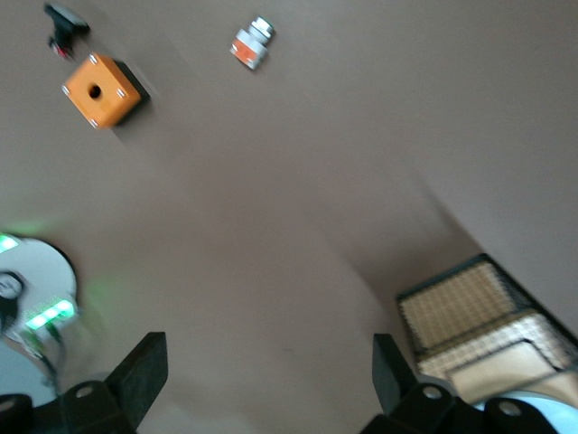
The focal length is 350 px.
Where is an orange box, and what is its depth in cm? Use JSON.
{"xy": [99, 88], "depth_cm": 50.6}
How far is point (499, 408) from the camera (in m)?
0.096
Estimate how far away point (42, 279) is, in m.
0.615
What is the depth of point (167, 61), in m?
0.532
